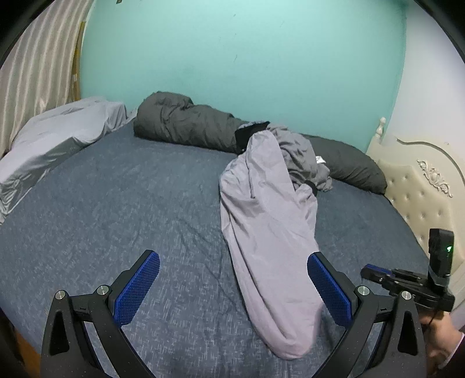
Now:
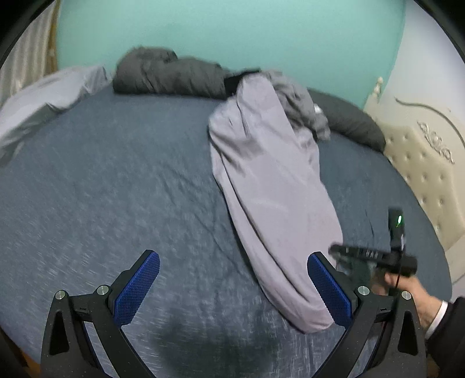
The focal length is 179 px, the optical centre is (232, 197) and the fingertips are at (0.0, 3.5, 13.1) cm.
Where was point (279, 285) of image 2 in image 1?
[264, 322]
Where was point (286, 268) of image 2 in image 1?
[272, 308]
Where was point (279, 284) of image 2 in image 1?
[264, 321]
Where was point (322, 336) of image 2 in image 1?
[300, 362]
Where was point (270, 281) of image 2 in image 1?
[258, 318]
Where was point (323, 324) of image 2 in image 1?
[296, 354]
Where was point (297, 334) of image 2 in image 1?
[278, 359]
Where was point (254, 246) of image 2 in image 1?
[250, 291]
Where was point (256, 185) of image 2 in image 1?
[256, 243]
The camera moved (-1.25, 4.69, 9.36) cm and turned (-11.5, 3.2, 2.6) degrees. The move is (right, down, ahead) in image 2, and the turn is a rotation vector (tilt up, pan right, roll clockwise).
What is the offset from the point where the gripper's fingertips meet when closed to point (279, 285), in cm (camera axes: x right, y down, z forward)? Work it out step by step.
In image 1: (264, 322)
Lens distortion: too large to triangulate
Estimated depth ≈ 25.5 cm
Right of the camera ≈ 7.5 cm
Down from the camera ≈ 14.1 cm
Offset = (right, down, depth) - fingertips = (7.5, 14.1, 25.5) - (0.0, 3.5, 13.1) = (7.5, 10.6, 12.4) cm
Between the fingers? no
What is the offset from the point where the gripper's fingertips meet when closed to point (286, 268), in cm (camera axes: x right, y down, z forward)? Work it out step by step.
In image 1: (272, 308)
Lens distortion: too large to triangulate
Estimated depth ≈ 27.1 cm
Right of the camera ≈ 8.9 cm
Down from the camera ≈ 11.8 cm
Offset = (right, down, depth) - fingertips = (8.9, 11.8, 27.1) - (0.0, 3.5, 13.1) = (8.9, 8.3, 14.0) cm
Between the fingers? no
